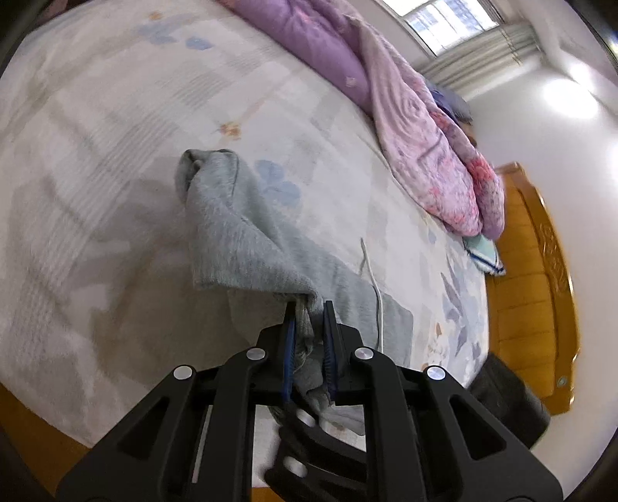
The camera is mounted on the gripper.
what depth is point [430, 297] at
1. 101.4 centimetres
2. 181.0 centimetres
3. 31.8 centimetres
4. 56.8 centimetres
4.
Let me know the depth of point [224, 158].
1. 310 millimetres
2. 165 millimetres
2.
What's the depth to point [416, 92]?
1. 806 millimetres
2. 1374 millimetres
1.
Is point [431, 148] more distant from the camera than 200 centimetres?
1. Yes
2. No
2.
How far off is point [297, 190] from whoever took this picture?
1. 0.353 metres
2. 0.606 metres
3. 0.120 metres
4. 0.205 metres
1.
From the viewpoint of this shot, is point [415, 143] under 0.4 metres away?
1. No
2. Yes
1.
